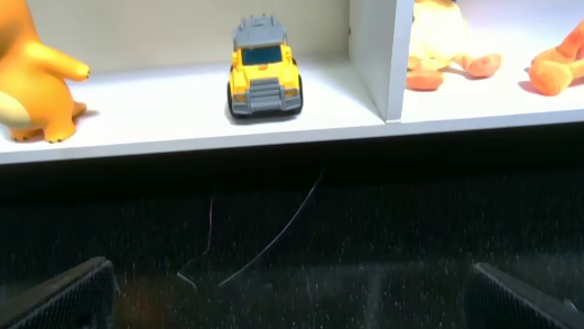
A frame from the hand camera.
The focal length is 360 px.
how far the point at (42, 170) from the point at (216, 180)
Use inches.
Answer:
9.3
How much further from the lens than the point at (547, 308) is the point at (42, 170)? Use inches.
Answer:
14.5
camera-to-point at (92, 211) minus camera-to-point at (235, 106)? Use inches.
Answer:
3.8
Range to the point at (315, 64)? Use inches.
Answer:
16.7
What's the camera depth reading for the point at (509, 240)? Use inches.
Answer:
12.4
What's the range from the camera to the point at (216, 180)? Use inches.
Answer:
16.2
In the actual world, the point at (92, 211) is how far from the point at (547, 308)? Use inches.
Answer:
15.7
